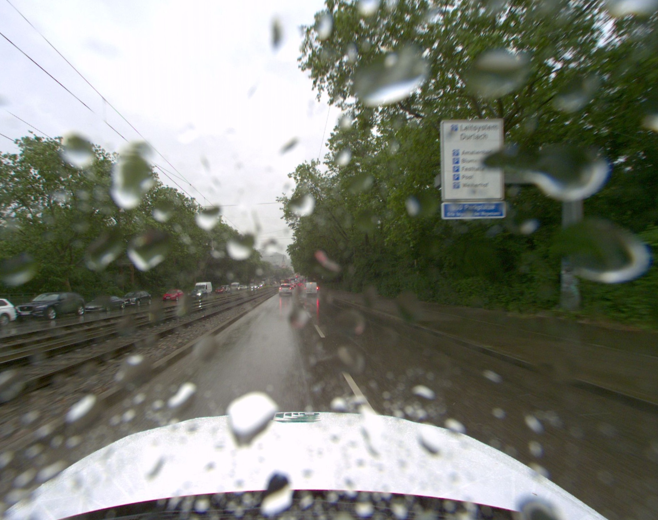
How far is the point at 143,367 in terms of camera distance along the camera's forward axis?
5.35m

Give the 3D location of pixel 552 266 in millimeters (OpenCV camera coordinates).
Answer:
(7732, 277, 13049)

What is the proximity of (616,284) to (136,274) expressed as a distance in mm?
49599

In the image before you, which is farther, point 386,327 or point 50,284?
point 50,284

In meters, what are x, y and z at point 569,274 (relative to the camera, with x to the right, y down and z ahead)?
(7.69, 0.50, 12.11)

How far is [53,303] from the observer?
17955 mm

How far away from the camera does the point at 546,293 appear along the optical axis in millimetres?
12688

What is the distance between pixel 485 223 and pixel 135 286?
43.5 metres

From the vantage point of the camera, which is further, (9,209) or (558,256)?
(9,209)

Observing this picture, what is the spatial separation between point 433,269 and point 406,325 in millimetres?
10027

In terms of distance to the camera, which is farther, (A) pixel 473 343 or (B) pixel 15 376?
(A) pixel 473 343

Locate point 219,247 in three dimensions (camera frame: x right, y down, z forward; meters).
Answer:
(-24.33, -2.61, 71.59)

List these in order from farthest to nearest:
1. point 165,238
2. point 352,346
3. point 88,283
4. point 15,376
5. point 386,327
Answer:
point 165,238
point 88,283
point 386,327
point 352,346
point 15,376

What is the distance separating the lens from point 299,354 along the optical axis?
7064 mm

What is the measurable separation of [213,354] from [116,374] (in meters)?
2.22

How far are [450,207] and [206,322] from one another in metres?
9.52

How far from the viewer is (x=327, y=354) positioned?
23.4ft

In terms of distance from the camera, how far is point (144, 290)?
44.0 meters

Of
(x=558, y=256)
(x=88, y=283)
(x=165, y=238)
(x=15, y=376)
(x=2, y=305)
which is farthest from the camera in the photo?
(x=165, y=238)

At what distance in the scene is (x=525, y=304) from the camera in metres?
13.3

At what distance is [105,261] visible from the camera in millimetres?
41809

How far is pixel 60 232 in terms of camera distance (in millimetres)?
25431

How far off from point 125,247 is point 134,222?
5975 millimetres
